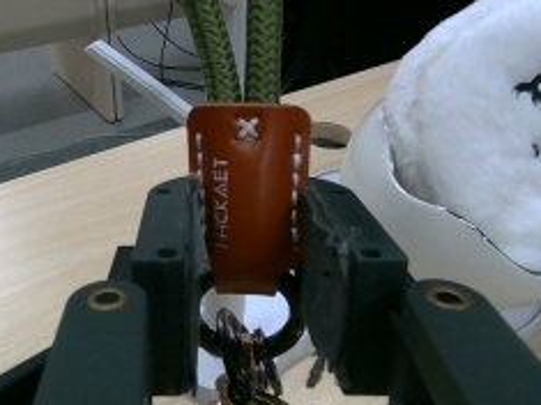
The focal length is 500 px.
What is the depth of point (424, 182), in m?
0.234
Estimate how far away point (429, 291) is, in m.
0.072
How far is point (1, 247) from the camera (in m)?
0.330
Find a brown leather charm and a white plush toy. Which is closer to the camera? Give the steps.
Brown leather charm: pixel (245, 136), depth: about 9.8 cm
White plush toy: pixel (537, 109), depth: about 23.6 cm
Comparison: 9.8 < 23.6
Closer to the camera: brown leather charm
